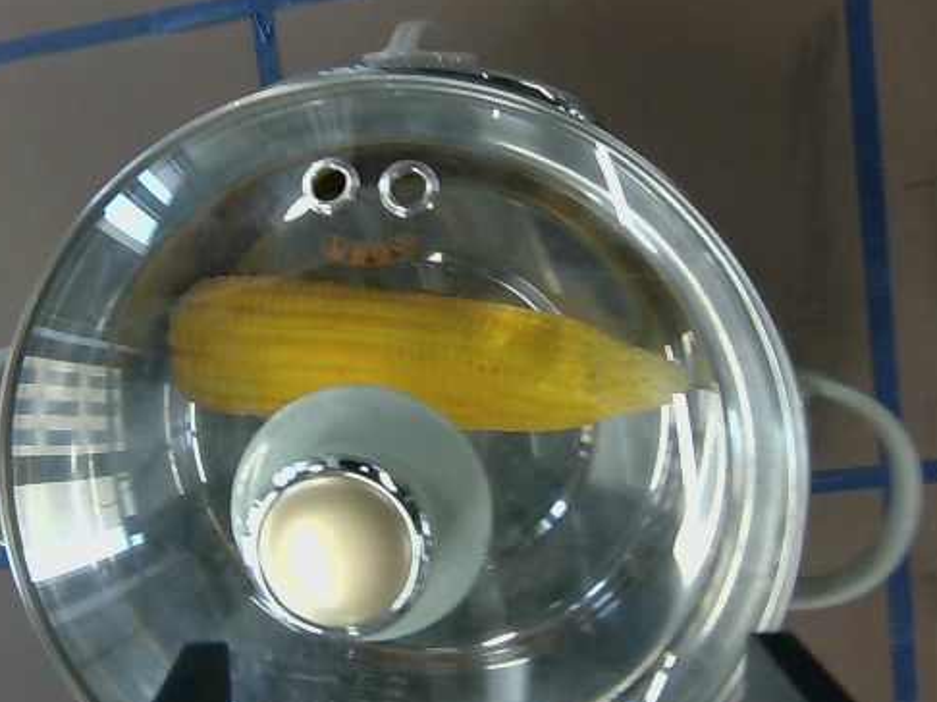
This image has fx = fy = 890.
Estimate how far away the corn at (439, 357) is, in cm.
30.9
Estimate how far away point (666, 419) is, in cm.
31.7
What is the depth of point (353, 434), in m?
0.214
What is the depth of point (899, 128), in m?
0.359
